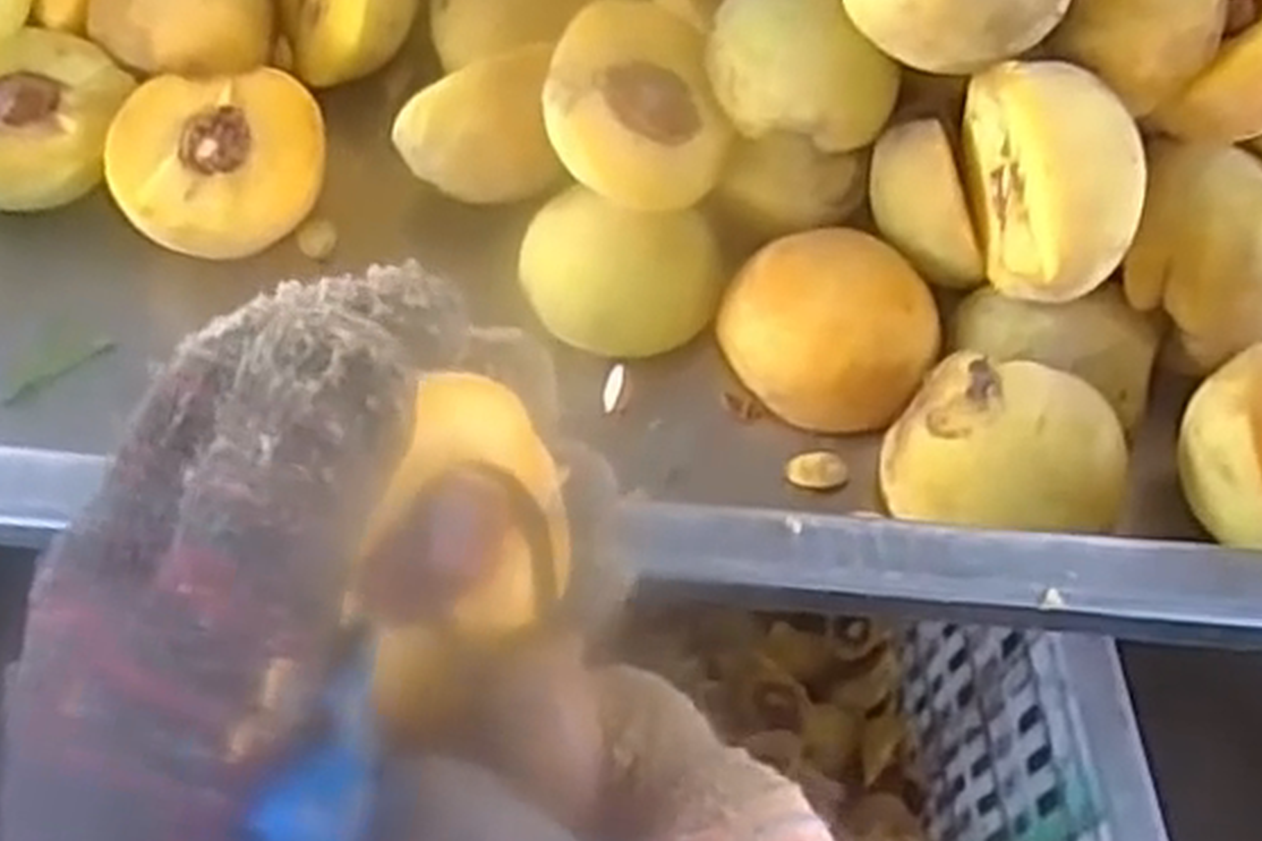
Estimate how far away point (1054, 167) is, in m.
0.378
